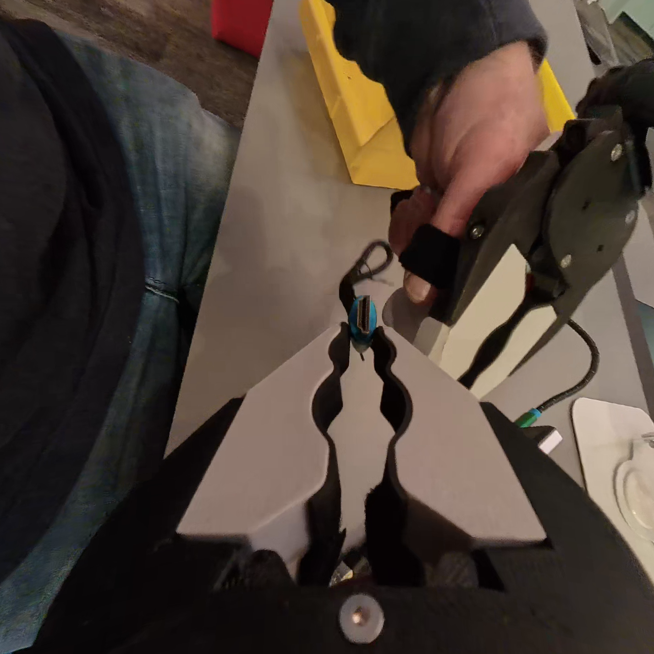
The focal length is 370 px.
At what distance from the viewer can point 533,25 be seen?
184 mm

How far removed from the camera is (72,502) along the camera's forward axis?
0.780ft

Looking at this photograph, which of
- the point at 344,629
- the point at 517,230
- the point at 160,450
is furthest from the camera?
the point at 160,450

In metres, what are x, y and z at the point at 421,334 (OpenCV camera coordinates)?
(0.042, 0.004, 0.158)

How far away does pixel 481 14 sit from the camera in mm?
181

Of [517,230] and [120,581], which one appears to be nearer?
[120,581]

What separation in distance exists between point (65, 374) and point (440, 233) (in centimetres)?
21.8

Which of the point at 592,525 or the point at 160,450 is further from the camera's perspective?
the point at 160,450

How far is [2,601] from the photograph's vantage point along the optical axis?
22.0 centimetres

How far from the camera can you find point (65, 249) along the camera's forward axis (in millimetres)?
227

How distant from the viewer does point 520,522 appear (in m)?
0.060

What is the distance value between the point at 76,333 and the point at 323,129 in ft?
1.063

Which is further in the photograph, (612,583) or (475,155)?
(475,155)

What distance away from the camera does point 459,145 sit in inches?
6.62

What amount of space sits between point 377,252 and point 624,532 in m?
0.399

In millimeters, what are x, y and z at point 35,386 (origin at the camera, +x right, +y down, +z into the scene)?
(-147, 32, 201)

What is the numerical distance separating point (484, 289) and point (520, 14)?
138 mm

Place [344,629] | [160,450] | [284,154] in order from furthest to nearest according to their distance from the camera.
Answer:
[284,154] > [160,450] > [344,629]

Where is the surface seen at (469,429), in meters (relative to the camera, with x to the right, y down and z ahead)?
(0.034, 0.024, 0.082)

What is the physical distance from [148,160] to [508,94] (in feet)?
0.917

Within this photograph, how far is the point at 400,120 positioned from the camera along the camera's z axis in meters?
0.228

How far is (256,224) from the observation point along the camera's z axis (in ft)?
1.105

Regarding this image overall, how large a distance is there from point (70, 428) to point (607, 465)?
0.508 m
